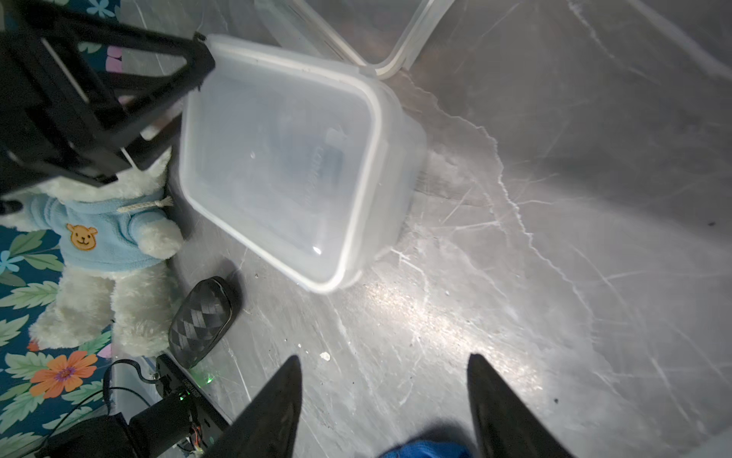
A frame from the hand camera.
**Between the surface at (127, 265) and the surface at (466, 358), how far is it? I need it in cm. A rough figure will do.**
~44 centimeters

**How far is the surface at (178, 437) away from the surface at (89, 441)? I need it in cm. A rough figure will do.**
~10 centimeters

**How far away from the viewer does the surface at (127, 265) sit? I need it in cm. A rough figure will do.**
~35 centimeters

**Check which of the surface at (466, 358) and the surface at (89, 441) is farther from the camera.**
the surface at (89, 441)

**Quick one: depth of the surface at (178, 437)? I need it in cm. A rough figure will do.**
~38 centimeters

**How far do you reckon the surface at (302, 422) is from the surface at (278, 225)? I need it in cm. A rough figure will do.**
~24 centimeters

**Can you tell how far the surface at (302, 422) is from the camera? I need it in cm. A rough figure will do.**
~29 centimeters

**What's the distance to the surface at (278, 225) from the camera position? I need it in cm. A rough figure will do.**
~19 centimeters

